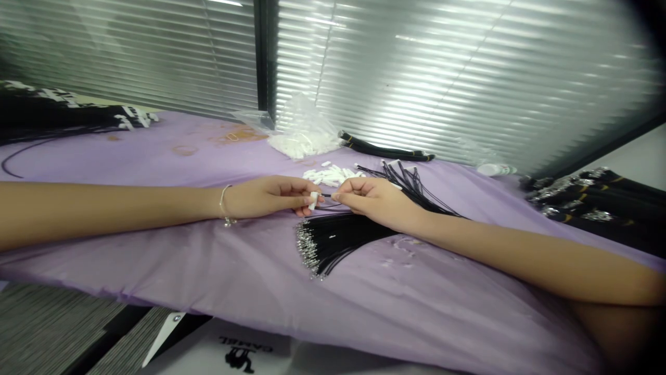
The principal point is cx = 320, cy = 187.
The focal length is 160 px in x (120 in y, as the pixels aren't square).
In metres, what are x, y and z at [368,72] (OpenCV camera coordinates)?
(0.141, -0.445, 0.477)

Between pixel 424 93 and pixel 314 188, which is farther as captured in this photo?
pixel 424 93

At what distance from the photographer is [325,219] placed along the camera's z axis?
8.89 inches

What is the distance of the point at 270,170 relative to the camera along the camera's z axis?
0.32 metres

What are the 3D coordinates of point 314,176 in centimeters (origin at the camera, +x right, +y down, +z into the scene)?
(-1.1, -2.8, 32.4)

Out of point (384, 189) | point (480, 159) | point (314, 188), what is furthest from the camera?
point (480, 159)

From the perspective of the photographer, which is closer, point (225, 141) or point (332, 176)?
point (332, 176)

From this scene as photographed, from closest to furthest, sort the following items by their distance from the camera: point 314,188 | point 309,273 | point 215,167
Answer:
point 309,273 → point 314,188 → point 215,167

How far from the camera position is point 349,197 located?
0.617 ft

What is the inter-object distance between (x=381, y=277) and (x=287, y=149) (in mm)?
374

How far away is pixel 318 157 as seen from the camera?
0.43 m

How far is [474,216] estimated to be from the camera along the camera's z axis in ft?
0.96

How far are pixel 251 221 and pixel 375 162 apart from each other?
0.39 m

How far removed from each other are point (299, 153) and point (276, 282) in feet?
1.14

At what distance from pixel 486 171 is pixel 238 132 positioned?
78.6 cm

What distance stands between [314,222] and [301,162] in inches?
8.67

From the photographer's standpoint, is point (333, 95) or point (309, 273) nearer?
point (309, 273)

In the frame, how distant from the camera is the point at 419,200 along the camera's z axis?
30.3 centimetres

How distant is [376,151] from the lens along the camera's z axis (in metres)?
0.51

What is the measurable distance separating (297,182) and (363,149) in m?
0.39

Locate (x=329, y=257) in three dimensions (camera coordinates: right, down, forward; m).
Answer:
(0.010, 0.099, 0.172)

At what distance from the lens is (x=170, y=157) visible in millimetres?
299

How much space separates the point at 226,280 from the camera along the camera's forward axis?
13.9cm
